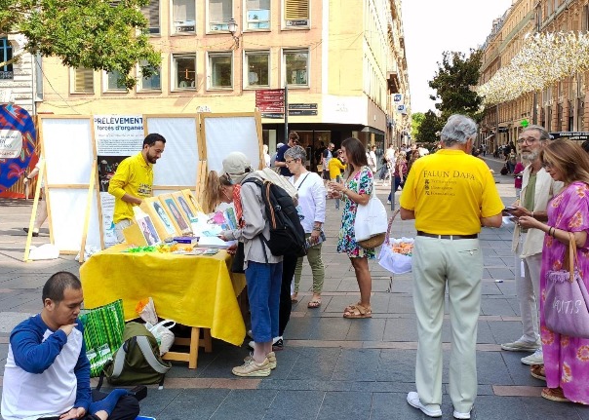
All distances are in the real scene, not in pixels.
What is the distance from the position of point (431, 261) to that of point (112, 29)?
16547 millimetres

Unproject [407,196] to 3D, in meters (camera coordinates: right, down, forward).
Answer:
(0.72, -0.09, 4.20)

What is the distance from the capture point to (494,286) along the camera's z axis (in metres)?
8.07

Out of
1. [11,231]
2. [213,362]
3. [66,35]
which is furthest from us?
[66,35]

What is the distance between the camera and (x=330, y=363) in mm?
5287

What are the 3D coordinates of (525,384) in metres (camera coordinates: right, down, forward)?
(1.67, 1.26, 4.85)

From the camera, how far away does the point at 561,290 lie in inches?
172

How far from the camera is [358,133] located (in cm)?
3361

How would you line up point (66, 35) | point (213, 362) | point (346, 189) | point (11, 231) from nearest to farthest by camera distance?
point (213, 362)
point (346, 189)
point (11, 231)
point (66, 35)

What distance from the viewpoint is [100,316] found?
14.7ft

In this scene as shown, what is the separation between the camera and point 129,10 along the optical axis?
1875cm

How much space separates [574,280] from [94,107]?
3036 centimetres

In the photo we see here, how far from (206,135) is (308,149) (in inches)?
919

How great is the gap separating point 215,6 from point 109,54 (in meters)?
13.3

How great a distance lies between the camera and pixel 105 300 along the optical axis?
17.6ft

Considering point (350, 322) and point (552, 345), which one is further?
point (350, 322)

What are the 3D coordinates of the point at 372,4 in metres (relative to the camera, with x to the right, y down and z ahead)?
(4.15, -11.02, 34.50)

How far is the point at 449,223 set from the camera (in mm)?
4055

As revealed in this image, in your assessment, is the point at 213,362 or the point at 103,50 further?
the point at 103,50

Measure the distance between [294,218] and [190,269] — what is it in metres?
0.96

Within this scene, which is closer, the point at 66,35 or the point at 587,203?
the point at 587,203

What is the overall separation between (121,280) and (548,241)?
3.30 m

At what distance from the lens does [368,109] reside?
32.7 meters
